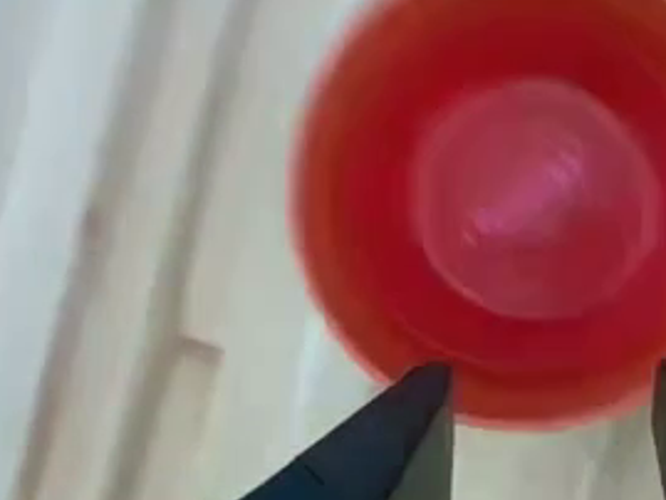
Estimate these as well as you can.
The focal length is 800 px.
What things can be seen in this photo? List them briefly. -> A red round container, dark gripper fingers, a pale surface
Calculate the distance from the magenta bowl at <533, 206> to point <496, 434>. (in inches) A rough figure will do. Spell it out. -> Four inches.
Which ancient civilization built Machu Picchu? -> The Inca
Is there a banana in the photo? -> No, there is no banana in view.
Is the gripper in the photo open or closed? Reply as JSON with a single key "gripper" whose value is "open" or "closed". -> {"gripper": "open"}
